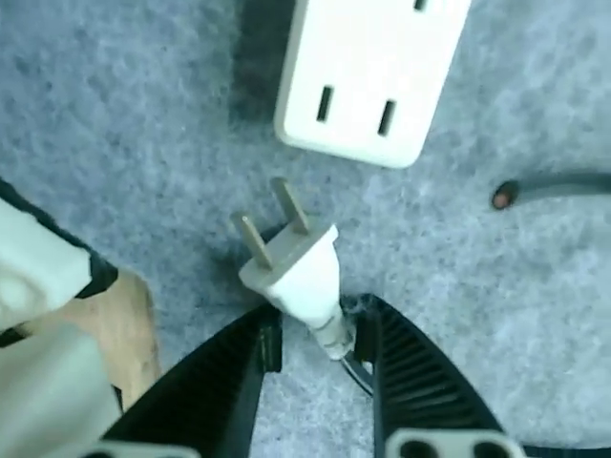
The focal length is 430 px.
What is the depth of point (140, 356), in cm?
13.0
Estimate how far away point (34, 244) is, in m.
0.100
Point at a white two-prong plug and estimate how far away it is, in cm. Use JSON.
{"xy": [293, 271], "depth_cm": 9.5}
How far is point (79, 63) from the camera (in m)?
0.094
